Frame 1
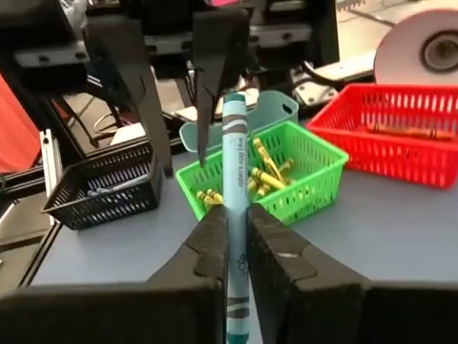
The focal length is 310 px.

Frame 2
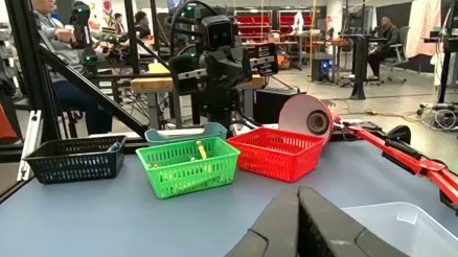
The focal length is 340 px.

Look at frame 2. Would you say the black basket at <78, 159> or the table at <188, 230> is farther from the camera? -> The black basket lies farther out.
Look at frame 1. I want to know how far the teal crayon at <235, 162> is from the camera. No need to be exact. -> Close to 11 cm.
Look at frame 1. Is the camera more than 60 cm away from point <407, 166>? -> No.
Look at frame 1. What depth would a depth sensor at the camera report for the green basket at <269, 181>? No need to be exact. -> Looks like 35 cm.
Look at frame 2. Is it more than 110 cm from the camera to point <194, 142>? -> No.
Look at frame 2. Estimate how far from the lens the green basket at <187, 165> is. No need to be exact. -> That's 52 cm.
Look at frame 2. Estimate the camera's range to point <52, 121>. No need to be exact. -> Depth: 74 cm.
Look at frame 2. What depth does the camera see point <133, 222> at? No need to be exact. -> The camera is 47 cm from point <133, 222>.
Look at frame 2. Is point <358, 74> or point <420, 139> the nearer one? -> Looks like point <420, 139>.
